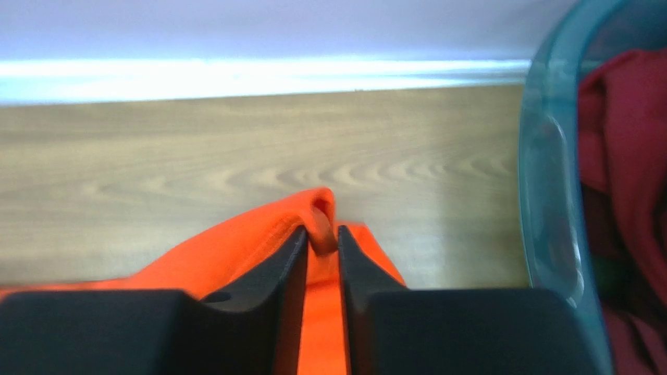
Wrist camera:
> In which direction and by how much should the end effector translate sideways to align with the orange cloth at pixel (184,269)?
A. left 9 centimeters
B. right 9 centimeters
A
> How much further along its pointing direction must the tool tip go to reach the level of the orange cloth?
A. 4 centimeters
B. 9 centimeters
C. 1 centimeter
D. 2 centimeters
D
